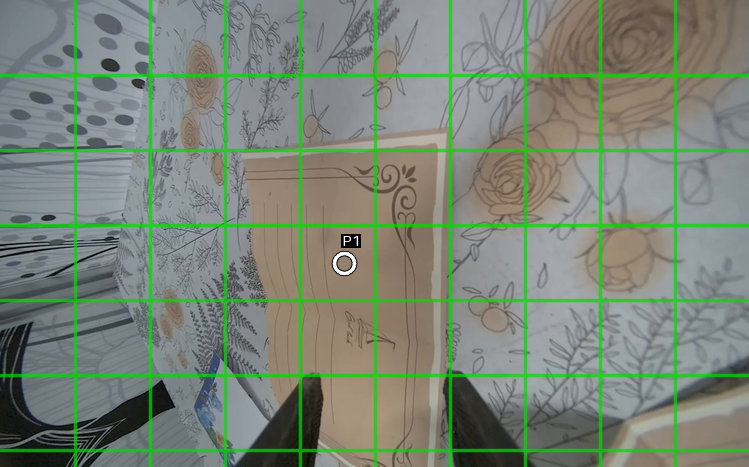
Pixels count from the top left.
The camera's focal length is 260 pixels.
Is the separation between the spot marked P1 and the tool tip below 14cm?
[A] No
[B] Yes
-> [B]
